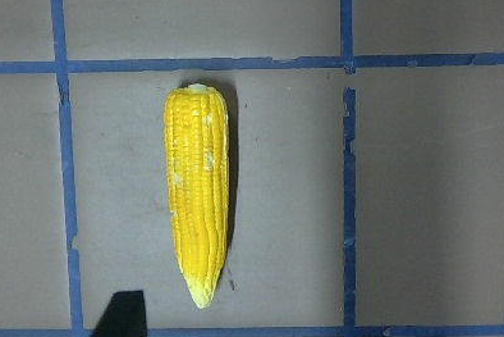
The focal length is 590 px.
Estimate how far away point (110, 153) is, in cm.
50.1
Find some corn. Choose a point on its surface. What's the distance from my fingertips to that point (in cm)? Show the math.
Where the fingertips would meet: pixel (321, 302), depth ≈ 16.0 cm
Corn: pixel (193, 109), depth ≈ 44.9 cm
Forward = object depth - fingertip depth = 44.9 - 16.0 = 28.9 cm
Right of the fingertips ≈ -7.5 cm
Down from the fingertips ≈ -4.2 cm
Straight-line distance = √(forward² + right² + down²) = √(28.9² + (-7.5)² + (-4.2)²) = 30.2 cm
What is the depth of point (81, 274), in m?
0.515
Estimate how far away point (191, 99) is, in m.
0.451
